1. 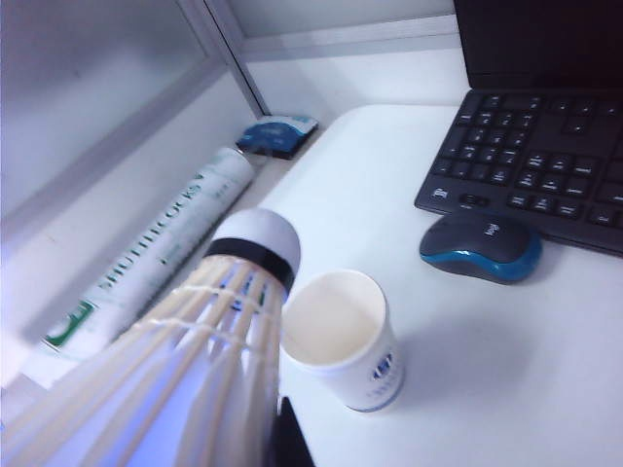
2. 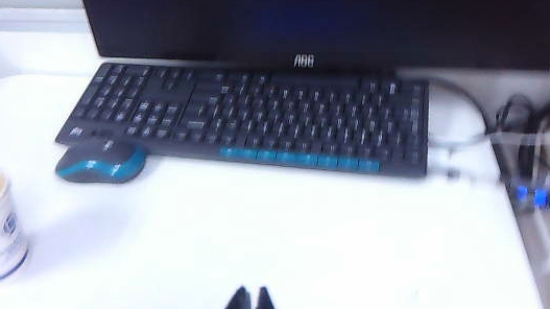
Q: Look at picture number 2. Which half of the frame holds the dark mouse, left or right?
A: left
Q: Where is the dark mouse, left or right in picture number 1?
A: right
